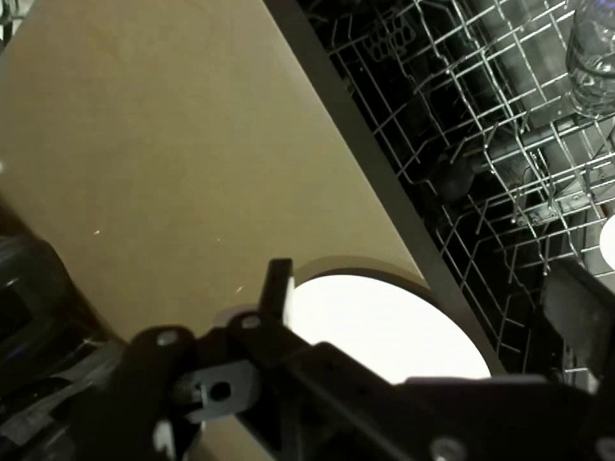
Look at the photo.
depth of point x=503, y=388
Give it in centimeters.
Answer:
9.3 centimeters
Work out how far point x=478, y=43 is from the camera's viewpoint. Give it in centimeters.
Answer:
54.3 centimeters
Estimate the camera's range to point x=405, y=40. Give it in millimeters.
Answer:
571 millimeters
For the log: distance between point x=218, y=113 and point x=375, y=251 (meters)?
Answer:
0.164 meters
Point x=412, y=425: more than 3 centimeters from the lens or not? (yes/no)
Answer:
yes
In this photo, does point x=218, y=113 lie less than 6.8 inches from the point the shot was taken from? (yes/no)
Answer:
no
